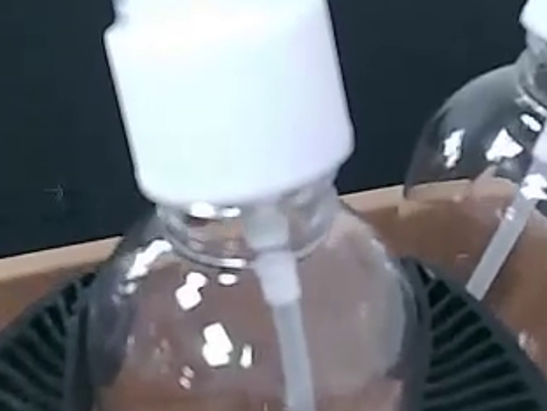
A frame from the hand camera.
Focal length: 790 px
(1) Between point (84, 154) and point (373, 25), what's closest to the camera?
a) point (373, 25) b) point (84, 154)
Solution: b)
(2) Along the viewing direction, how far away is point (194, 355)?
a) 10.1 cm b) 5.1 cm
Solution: a)
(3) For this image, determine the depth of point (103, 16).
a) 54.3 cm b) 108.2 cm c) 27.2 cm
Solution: c)
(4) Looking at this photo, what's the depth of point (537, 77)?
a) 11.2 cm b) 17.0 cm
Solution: a)
